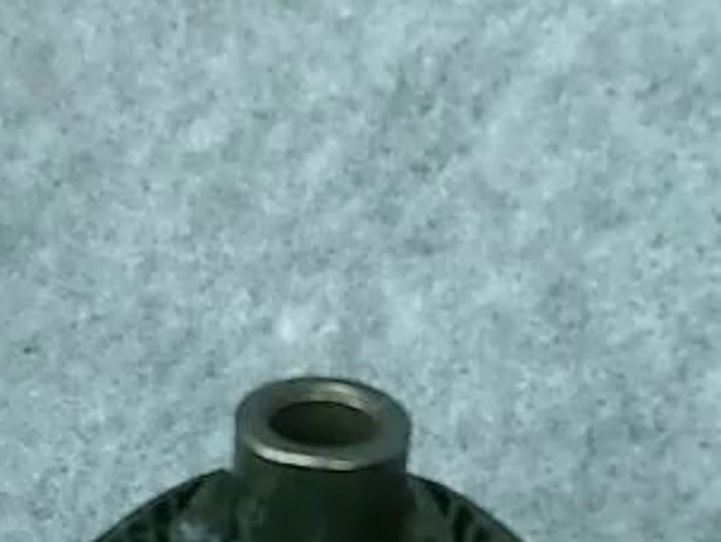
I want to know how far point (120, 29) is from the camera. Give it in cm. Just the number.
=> 15.4
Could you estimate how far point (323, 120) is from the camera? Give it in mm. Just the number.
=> 147
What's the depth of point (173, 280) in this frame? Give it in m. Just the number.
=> 0.154
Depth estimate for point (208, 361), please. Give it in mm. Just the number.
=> 153
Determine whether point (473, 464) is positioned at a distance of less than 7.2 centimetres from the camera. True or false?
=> False
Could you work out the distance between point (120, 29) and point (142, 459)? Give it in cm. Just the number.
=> 6.2
